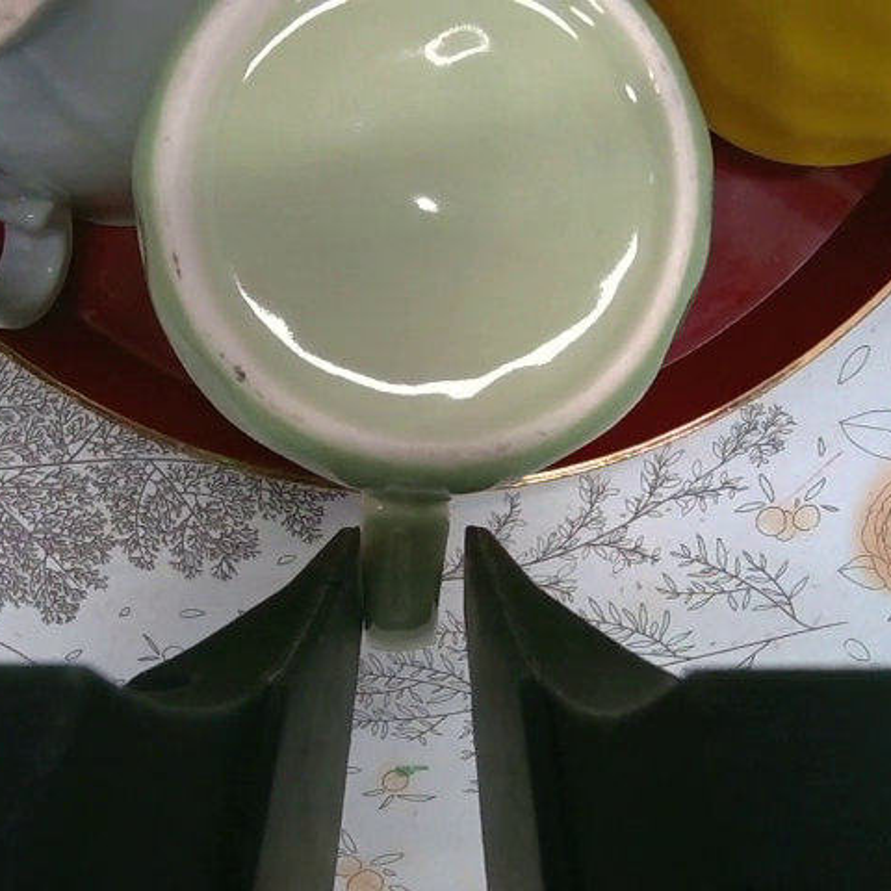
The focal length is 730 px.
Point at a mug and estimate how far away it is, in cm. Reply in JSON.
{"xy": [426, 214], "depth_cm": 11.0}
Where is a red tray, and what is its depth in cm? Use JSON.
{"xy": [813, 245], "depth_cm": 18.6}
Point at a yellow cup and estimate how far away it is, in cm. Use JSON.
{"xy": [804, 82], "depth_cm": 13.6}
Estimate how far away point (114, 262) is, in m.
0.18
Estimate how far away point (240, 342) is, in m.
0.11
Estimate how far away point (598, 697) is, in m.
0.07
